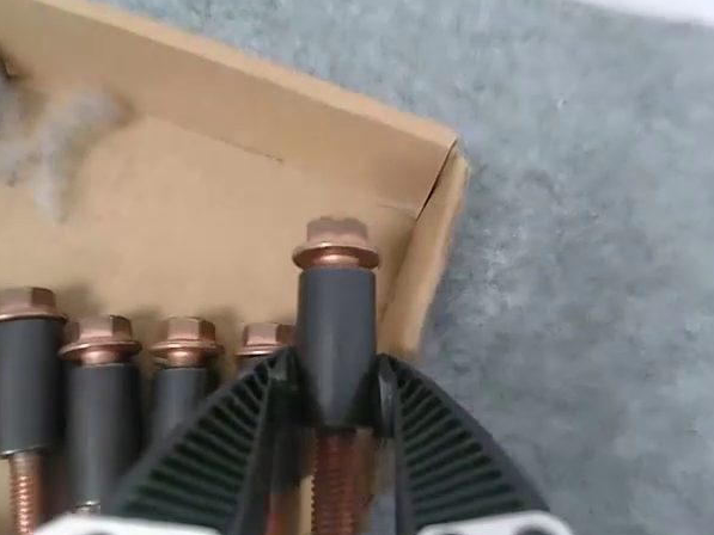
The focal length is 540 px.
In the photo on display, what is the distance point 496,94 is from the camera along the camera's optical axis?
22.9 cm

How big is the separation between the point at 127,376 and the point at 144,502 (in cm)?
8.6

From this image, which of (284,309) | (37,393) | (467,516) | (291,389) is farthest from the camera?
(284,309)

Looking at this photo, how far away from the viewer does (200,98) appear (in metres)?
0.191

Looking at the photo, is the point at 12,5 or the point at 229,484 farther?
the point at 12,5

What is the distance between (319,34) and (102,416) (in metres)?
0.176

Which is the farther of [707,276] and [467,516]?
[707,276]

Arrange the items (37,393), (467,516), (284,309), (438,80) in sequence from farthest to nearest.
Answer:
1. (438,80)
2. (284,309)
3. (37,393)
4. (467,516)

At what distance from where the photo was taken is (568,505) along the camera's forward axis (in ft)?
0.527

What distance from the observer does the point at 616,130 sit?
224 millimetres

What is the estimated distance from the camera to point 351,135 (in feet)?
0.585

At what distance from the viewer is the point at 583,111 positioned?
22.8cm

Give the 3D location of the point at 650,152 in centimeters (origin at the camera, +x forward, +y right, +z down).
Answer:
(22.0, 12.1, -4.7)

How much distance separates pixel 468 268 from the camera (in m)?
0.195

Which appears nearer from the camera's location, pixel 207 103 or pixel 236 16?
pixel 207 103

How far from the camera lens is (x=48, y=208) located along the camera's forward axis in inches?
7.70

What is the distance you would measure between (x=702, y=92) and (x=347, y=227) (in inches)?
7.74

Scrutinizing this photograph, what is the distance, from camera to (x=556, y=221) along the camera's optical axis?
20.4 centimetres

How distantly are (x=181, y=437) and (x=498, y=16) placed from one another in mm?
232

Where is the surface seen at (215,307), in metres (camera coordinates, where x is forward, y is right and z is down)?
(0.185, -0.048, 0.014)

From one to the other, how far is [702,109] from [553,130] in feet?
0.228

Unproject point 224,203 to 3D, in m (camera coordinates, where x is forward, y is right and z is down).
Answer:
(0.200, -0.049, -0.024)

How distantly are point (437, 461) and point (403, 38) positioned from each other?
19.9cm
